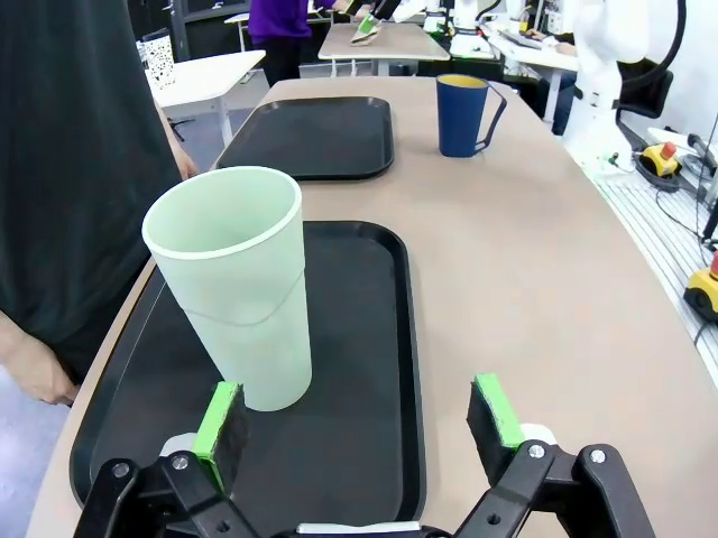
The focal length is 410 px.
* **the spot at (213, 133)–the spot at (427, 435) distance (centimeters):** 313
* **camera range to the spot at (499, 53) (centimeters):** 179
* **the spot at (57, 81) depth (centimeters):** 30
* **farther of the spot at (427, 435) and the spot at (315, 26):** spot at (315, 26)
